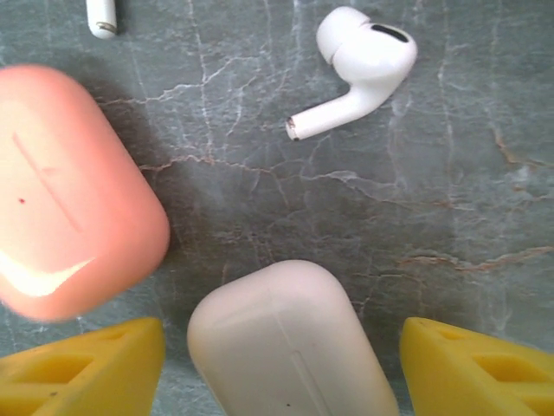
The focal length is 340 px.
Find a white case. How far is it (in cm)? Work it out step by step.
Location: (286, 339)
Edge pixels: (214, 396), (361, 326)
Apparent size = sqrt((361 - 214)^2 + (396 - 326)^2) = 163 px
Real size ≈ 3.7 cm
Distance from the camera = focal length * real size / apparent size = 340 * 3.7 / 163 = 7.7 cm
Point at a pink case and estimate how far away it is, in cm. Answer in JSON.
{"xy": [69, 191], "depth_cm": 7.6}
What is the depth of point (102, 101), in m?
0.092
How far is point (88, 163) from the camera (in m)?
0.079
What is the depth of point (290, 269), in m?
0.076
